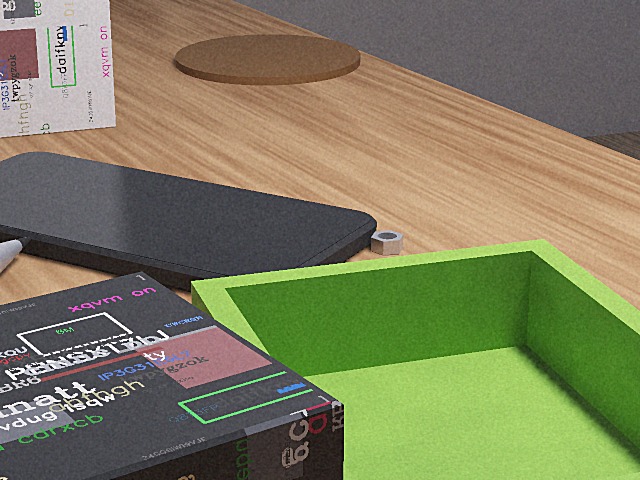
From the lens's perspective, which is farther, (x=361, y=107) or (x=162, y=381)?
(x=361, y=107)

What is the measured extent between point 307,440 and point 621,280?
0.26 metres

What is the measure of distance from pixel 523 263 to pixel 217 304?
0.09 m

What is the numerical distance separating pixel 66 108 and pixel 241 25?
22.2 centimetres

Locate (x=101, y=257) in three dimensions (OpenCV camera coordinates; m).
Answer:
(-0.069, 0.006, 0.452)

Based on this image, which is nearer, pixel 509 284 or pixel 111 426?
pixel 111 426

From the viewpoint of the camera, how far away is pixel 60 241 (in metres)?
0.46

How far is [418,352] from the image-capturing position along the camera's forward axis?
0.39m

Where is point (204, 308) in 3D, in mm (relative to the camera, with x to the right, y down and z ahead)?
(-29, 17, 354)

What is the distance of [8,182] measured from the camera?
0.51 meters

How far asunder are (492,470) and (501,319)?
68 millimetres

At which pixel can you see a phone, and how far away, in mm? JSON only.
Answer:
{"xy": [166, 222], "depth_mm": 475}

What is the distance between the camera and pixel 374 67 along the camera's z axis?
0.71 meters

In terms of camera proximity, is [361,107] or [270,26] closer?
[361,107]

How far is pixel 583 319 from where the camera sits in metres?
0.36

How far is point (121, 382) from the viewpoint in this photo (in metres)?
0.22

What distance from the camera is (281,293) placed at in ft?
1.21

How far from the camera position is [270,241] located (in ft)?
1.50
